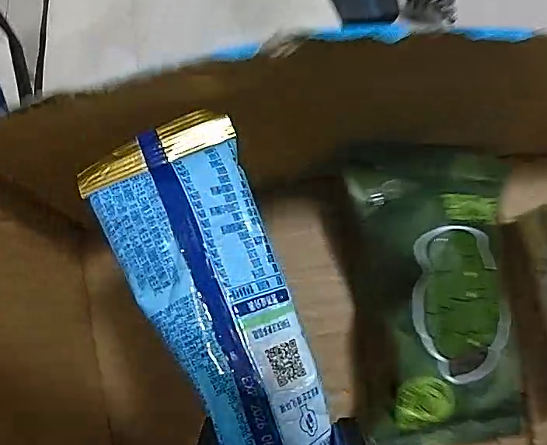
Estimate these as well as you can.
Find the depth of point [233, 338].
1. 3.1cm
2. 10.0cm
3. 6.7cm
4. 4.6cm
2
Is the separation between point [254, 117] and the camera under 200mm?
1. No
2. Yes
2
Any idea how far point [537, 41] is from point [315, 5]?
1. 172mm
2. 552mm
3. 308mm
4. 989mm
2
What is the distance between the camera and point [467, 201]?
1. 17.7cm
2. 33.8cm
1
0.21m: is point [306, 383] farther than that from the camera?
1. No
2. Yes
1
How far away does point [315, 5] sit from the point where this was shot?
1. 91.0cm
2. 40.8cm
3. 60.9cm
3
